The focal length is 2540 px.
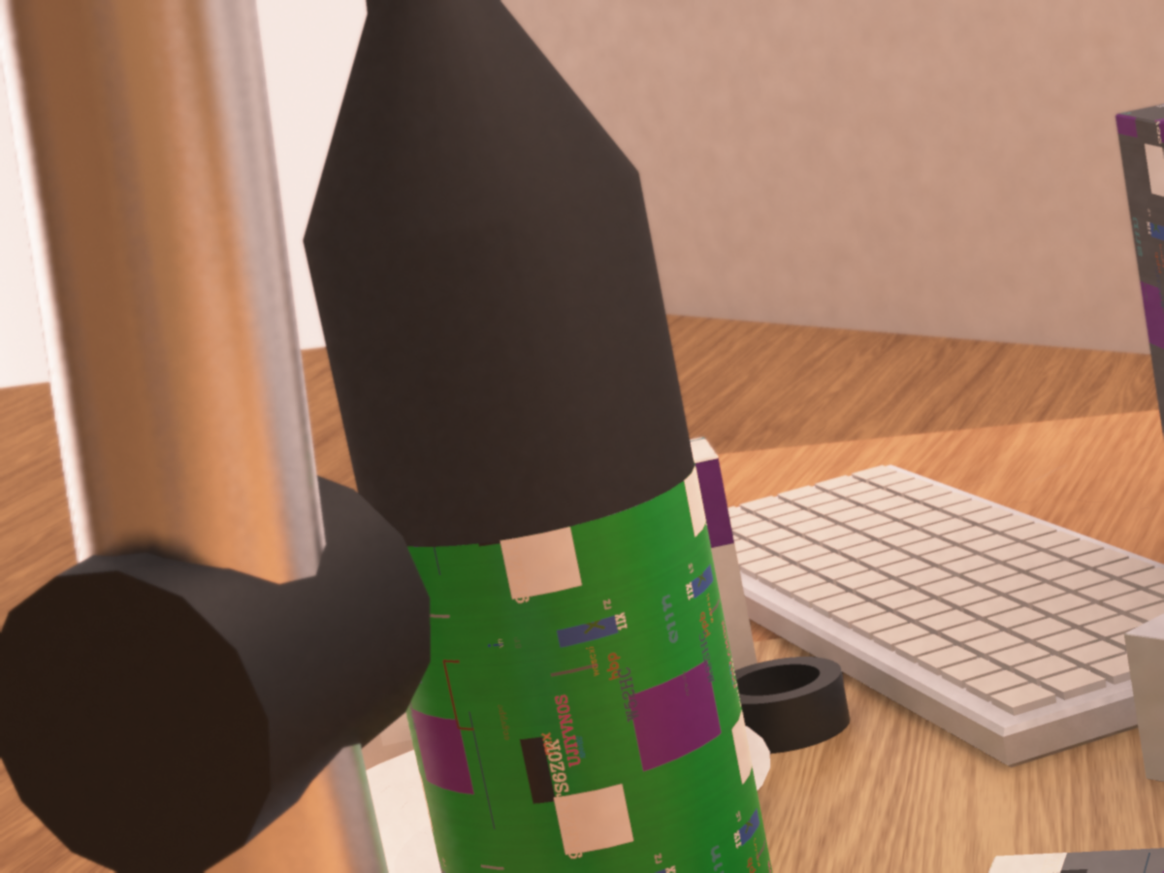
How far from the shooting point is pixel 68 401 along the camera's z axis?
434 mm

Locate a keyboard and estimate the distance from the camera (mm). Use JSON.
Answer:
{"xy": [953, 606], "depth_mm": 966}

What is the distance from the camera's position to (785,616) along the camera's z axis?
3.298 ft

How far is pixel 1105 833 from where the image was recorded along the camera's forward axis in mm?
770

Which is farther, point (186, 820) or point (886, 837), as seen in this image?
point (886, 837)

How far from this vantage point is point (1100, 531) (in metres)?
1.079

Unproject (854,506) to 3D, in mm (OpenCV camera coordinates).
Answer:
(121, 31, 1129)

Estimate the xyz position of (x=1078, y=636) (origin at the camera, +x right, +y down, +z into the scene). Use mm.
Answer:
(175, 71, 898)

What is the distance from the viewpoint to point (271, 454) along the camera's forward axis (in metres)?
0.437

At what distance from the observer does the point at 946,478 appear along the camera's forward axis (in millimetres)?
1212

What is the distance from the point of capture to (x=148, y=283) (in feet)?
1.383

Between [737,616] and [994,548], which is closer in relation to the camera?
[737,616]

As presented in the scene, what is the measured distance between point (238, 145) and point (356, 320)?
20.3cm

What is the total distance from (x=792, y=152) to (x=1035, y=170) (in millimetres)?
718

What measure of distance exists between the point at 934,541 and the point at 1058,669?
0.185m

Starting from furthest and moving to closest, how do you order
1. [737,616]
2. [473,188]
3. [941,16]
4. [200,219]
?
[941,16] > [737,616] > [473,188] > [200,219]

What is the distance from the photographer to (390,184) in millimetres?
617

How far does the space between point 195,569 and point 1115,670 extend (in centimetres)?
49.4
